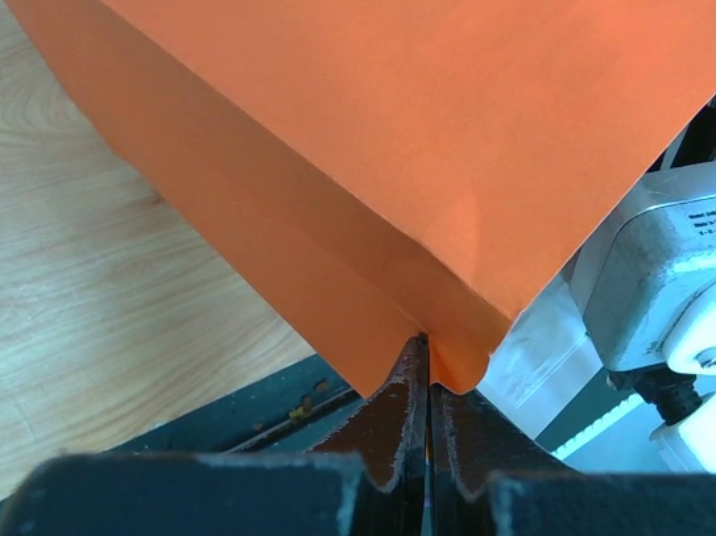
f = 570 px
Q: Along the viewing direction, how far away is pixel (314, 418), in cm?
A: about 36.0 centimetres
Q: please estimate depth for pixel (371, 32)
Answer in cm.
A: about 11.6 centimetres
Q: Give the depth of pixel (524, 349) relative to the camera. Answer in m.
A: about 0.410 metres
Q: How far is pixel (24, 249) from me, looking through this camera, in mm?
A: about 295 millimetres
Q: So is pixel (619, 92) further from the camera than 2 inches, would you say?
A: yes
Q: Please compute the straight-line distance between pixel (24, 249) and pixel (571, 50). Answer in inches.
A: about 10.9 inches
